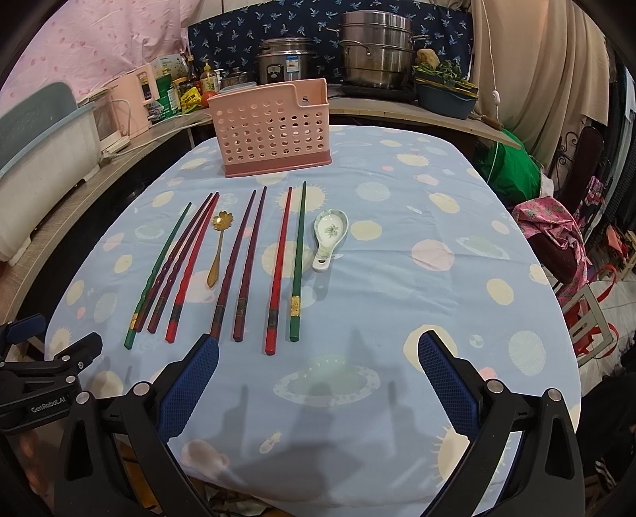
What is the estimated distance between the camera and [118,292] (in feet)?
0.741

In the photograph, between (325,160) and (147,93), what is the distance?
72.7 cm

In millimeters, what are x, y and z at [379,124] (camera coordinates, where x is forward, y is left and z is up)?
(630, -178, 425)

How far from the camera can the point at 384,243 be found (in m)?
0.257

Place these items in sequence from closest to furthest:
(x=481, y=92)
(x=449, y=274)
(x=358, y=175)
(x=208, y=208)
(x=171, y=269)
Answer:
(x=449, y=274), (x=171, y=269), (x=208, y=208), (x=358, y=175), (x=481, y=92)

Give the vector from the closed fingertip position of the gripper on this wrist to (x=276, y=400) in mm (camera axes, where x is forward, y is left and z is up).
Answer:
(27, 32, -59)

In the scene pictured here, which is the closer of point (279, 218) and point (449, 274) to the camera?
point (449, 274)

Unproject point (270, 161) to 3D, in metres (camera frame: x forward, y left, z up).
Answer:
(0.373, 0.081, 0.173)

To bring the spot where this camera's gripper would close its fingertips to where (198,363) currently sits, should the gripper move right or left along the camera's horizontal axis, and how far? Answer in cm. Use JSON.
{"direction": "left", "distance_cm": 5.1}

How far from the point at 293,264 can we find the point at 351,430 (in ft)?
0.530

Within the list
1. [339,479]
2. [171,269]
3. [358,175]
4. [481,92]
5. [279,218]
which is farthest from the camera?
[481,92]

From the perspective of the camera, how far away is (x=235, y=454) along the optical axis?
0.417ft

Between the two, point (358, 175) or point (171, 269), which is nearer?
point (171, 269)

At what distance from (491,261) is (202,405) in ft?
1.041

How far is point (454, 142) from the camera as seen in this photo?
678 mm

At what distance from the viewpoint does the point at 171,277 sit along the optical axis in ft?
0.770

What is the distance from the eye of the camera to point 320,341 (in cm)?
18.8

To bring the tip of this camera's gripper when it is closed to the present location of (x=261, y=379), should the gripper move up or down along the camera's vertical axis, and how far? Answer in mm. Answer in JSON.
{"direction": "down", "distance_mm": 47}

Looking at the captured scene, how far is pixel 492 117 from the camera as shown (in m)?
0.779

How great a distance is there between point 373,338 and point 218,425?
138mm

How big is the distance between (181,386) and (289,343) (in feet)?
0.396

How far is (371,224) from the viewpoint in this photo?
278 mm

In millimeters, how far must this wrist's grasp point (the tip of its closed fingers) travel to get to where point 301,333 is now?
69

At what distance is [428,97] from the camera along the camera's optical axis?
621 mm

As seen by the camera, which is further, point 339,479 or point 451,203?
point 451,203

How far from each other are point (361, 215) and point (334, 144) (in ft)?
0.830

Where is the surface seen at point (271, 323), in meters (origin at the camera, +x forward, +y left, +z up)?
(0.195, 0.039, -0.046)
